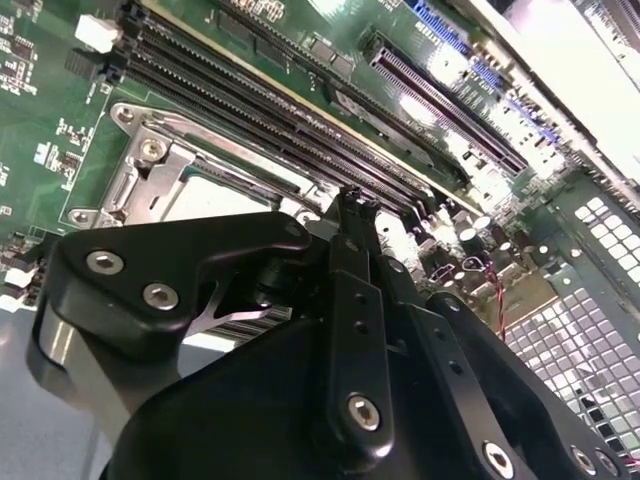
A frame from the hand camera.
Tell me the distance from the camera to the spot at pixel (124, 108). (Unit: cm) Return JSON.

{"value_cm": 13.8}

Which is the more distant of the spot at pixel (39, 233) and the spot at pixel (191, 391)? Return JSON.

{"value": "spot at pixel (39, 233)"}

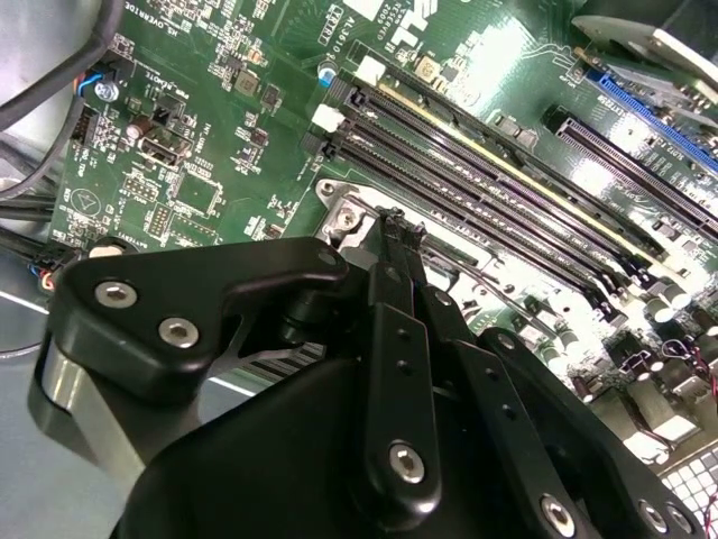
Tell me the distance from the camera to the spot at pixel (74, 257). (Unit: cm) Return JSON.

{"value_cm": 19.5}

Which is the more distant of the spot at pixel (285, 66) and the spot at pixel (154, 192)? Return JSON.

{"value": "spot at pixel (154, 192)"}

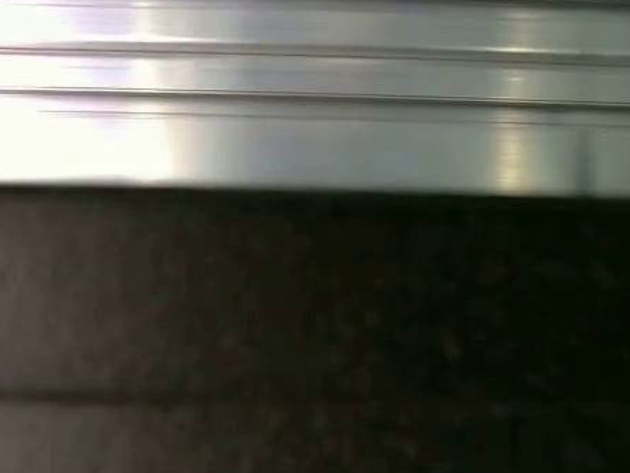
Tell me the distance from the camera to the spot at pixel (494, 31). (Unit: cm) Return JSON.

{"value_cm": 19.0}

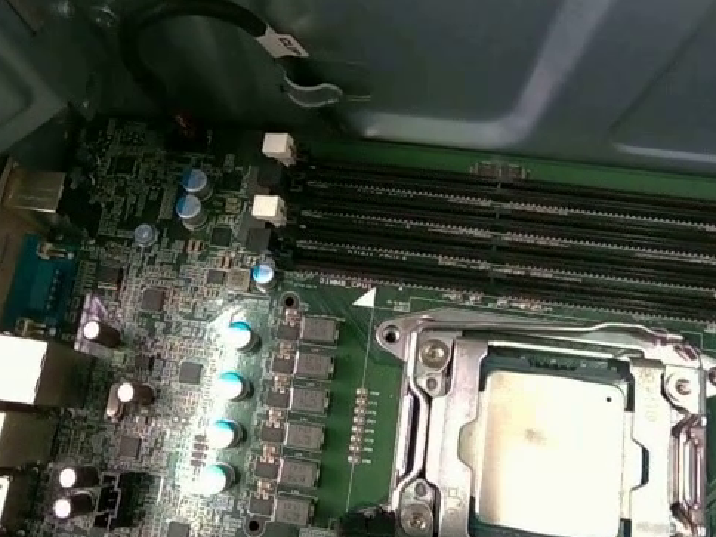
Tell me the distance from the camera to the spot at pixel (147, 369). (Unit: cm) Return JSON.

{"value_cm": 17.4}

